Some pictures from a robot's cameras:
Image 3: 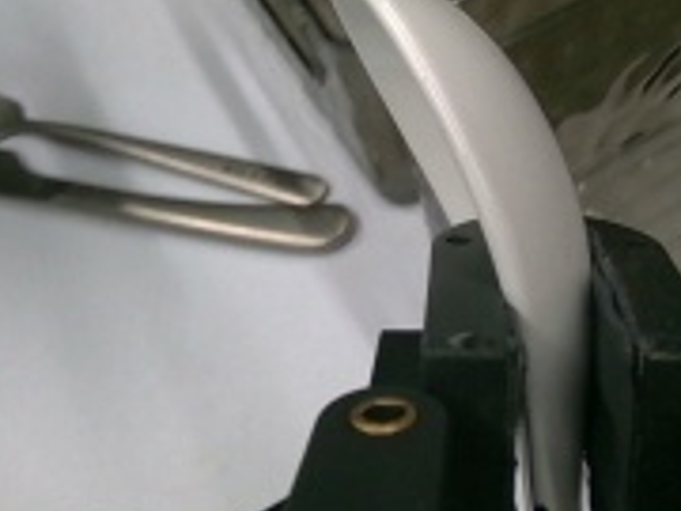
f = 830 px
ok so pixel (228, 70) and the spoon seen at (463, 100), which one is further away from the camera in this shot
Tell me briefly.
pixel (228, 70)
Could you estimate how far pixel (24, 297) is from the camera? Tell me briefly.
Around 293 mm.
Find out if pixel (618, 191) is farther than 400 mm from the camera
no
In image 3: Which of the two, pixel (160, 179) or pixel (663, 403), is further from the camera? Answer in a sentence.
I think pixel (160, 179).
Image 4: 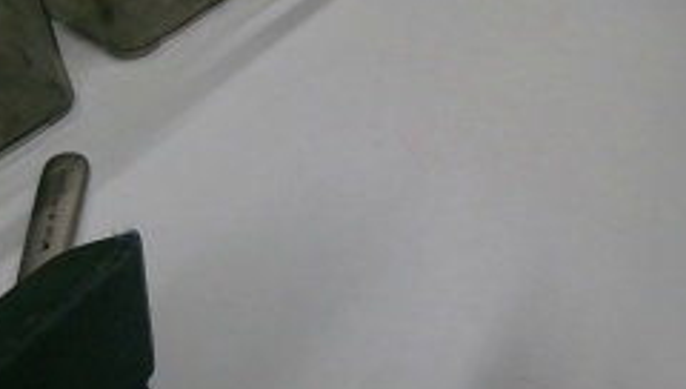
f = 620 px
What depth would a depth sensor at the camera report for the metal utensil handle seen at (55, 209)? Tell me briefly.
Maybe 178 mm.
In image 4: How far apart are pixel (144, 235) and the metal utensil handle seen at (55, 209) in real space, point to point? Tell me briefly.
roughly 25 mm
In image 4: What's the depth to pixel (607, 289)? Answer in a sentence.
Pixel (607, 289) sits about 174 mm away.
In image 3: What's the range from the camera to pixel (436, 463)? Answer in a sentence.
That's 63 mm.
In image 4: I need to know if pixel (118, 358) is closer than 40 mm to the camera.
no
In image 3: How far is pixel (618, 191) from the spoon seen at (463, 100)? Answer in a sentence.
The distance is about 188 mm.
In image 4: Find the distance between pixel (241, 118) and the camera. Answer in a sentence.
I'd say 212 mm.
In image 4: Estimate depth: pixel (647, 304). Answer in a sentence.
I'd estimate 171 mm.
